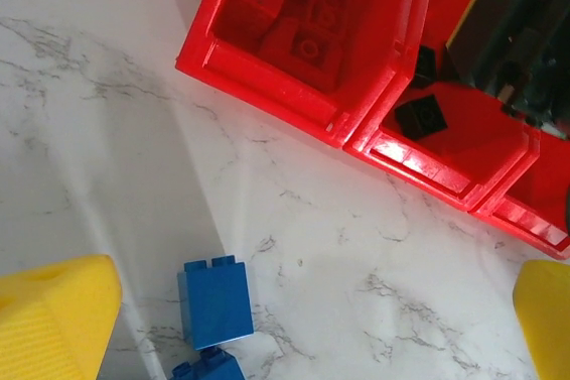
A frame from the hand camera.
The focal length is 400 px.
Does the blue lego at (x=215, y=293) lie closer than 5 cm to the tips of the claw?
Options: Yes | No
No
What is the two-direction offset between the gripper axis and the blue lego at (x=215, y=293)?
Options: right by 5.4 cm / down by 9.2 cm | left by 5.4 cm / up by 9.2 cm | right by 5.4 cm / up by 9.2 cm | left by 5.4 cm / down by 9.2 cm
left by 5.4 cm / down by 9.2 cm
